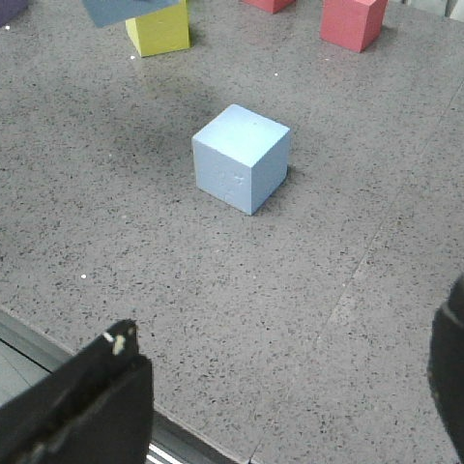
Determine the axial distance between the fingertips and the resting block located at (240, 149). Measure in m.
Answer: About 0.280 m, forward only.
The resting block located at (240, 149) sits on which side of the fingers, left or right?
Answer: left
